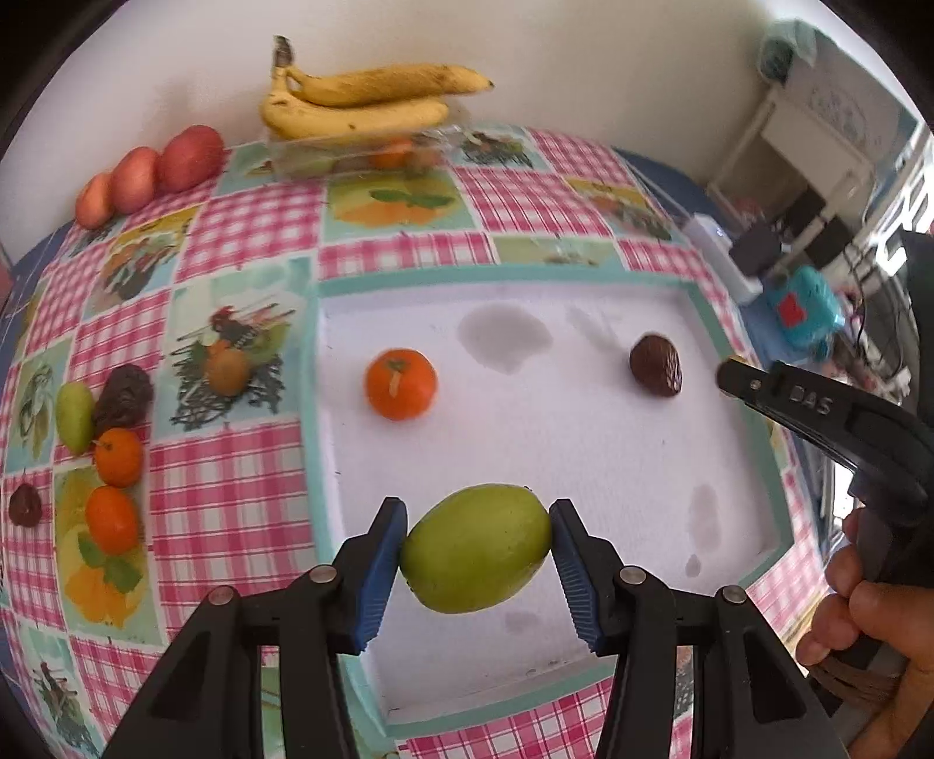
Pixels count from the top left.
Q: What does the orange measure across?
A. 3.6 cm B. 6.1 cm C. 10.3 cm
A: A
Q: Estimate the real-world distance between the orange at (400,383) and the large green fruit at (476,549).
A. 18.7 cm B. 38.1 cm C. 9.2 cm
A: C
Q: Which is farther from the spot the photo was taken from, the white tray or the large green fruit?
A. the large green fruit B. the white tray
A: B
